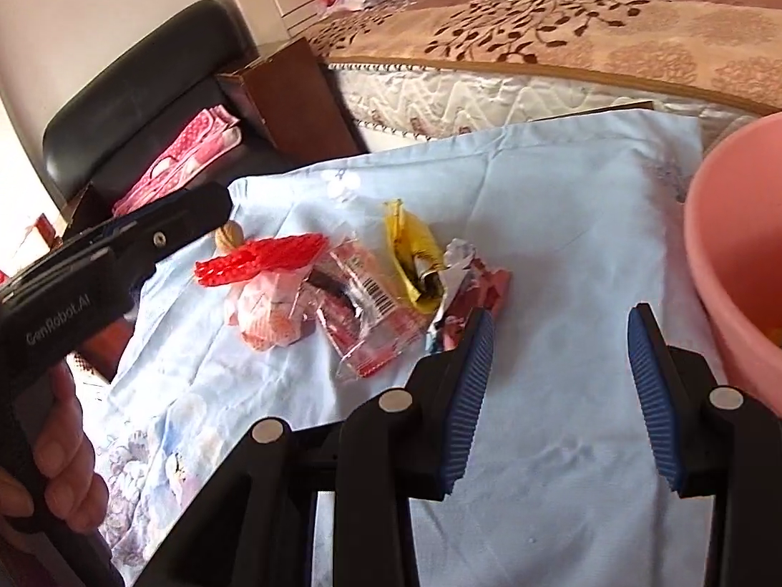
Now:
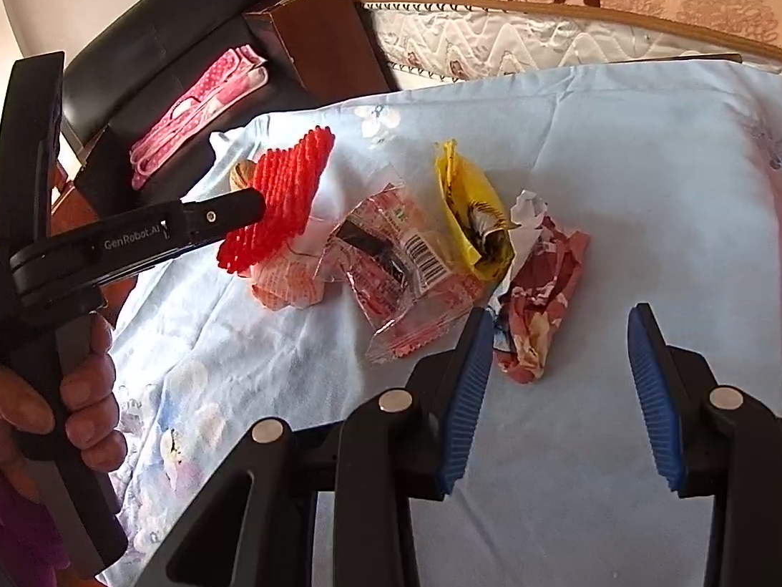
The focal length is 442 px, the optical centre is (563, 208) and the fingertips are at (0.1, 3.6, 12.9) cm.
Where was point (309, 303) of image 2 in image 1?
[290, 342]
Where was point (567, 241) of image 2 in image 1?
[490, 278]
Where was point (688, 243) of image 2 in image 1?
[593, 273]
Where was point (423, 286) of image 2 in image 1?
[378, 318]
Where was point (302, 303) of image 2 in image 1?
[285, 342]
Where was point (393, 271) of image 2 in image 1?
[353, 308]
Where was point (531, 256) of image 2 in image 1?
[461, 292]
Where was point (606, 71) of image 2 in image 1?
[532, 128]
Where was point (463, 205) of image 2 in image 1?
[407, 253]
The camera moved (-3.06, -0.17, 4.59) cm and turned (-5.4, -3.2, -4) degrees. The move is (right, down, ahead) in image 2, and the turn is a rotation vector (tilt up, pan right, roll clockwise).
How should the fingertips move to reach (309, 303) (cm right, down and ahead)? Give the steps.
Same point in image 1: (290, 342)
Lens distortion: too large to triangulate
Depth by eye: about 21.2 cm
Right of the camera: about -14.1 cm
Down from the camera: about 5.3 cm
From the fingertips = (right, down, depth) - fingertips = (-14.1, 5.3, 21.2) - (0.1, 3.6, 12.9) = (-14.2, 1.7, 8.3) cm
Would the fingertips close on that exact spot? no
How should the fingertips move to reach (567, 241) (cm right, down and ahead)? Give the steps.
Same point in image 1: (490, 278)
Lens distortion: small
Corrected for the turn = (490, 278) rotated by (5.4, 3.2, 4) degrees = (513, 231)
Shift in x = 513 - 567 = -54 px
Pixels from centre = 513 - 563 = -50 px
Depth = (focal length * move right - pixels from centre * move ahead) / shift = (442 * (-3.06) - (-50) * 4.59) / (-54) = (-1352.52 - (-229.5)) / (-54) = -1123.02 / (-54) = 20.8 cm
Right of the camera = (x - centre x) * depth / focal length = (567 - 563) * 20.8 / 442 = 0.2 cm
Down from the camera = (y - centre y) * depth / focal length = (241 - 208) * 20.8 / 442 = 1.6 cm
From the fingertips = (right, down, depth) - fingertips = (0.2, 1.6, 20.8) - (0.1, 3.6, 12.9) = (0.1, -2.0, 7.9) cm
Would the fingertips close on that exact spot? no
